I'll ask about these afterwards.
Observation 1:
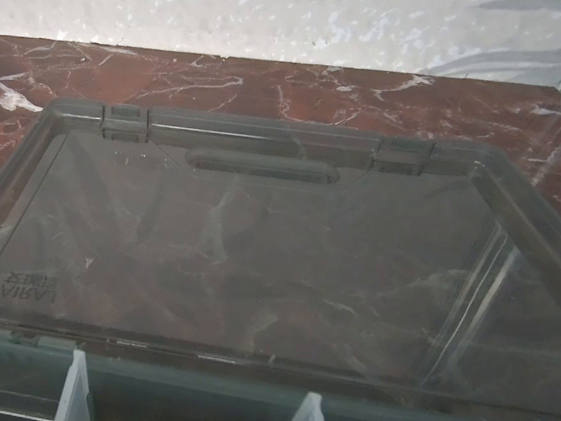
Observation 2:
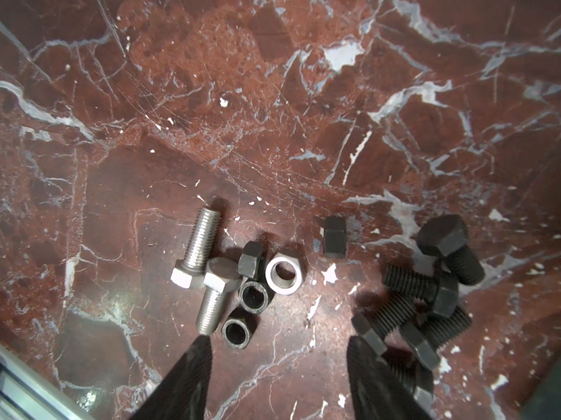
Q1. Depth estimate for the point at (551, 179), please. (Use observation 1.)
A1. 14.2 inches

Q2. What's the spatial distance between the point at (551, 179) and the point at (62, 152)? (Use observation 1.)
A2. 12.9 inches

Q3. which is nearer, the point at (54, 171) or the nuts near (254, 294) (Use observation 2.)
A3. the nuts near (254, 294)

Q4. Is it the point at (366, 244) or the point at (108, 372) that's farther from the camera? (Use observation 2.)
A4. the point at (108, 372)

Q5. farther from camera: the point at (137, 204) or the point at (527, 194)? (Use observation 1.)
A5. the point at (527, 194)

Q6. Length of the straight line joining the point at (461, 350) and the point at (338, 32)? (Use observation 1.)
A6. 11.6 inches

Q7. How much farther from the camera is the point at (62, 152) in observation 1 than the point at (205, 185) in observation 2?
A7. 3.8 inches

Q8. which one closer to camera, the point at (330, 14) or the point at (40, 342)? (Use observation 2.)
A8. the point at (330, 14)

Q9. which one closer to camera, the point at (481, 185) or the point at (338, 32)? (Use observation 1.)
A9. the point at (481, 185)

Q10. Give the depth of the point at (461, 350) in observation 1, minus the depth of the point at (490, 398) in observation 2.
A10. 3.9 inches

